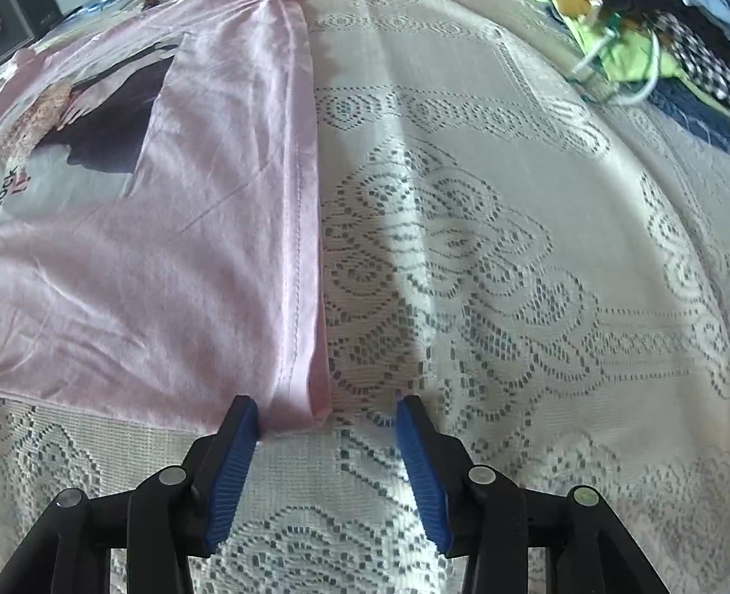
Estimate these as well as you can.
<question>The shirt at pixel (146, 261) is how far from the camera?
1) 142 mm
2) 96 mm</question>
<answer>1</answer>
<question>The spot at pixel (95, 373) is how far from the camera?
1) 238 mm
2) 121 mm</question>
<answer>2</answer>
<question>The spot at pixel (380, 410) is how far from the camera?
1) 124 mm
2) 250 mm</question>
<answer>1</answer>
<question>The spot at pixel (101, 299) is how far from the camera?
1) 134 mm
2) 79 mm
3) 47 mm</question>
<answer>1</answer>
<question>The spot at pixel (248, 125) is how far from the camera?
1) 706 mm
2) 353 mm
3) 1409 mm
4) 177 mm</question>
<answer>4</answer>
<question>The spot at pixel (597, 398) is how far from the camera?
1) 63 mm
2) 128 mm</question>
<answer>2</answer>
